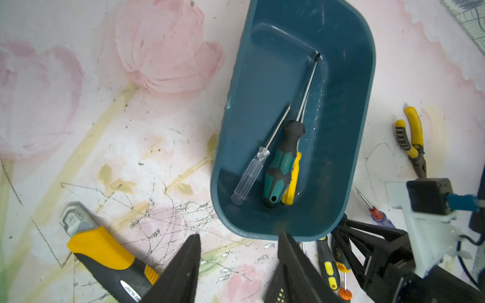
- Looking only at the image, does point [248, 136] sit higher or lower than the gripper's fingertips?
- Point [248, 136] is higher in the image.
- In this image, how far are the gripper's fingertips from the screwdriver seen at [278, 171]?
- It measures 124 millimetres.
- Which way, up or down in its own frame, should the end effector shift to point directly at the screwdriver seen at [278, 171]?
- Go down.
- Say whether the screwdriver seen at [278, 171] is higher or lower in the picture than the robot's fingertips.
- In the picture, the screwdriver seen at [278, 171] appears higher than the robot's fingertips.
